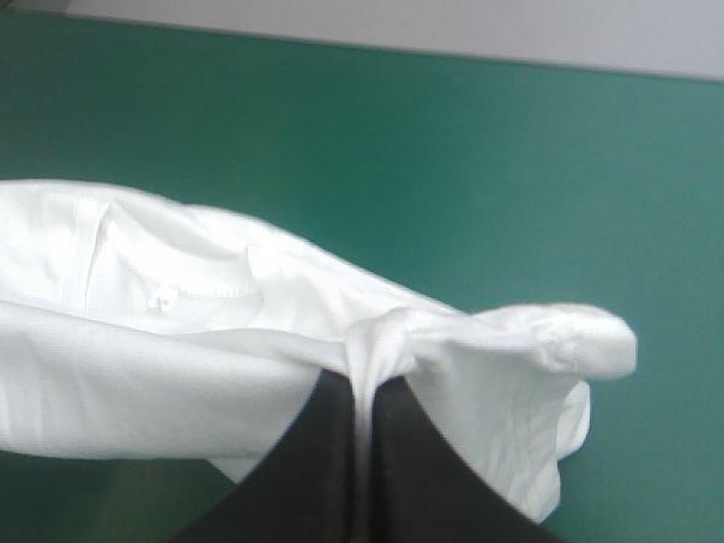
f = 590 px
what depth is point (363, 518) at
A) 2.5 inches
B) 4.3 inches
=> B)
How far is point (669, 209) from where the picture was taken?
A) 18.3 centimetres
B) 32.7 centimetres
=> B)
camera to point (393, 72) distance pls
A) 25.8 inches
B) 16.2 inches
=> B)
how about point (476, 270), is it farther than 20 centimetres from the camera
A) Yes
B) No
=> A)
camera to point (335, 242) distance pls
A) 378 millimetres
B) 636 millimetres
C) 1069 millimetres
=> A)
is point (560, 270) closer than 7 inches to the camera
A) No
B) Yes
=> A)
